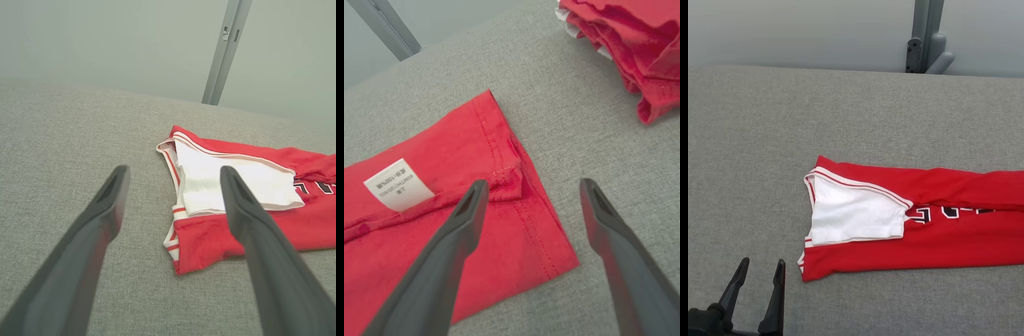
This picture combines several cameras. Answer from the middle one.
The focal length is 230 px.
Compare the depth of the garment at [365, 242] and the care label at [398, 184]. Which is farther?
The garment
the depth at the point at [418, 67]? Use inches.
11.8 inches
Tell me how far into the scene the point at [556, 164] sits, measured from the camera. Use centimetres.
15.8 centimetres
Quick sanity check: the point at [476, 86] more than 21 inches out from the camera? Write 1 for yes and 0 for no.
0
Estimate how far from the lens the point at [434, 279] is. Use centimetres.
6.4 centimetres
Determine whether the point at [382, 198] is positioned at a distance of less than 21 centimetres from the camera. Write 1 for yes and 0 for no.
1
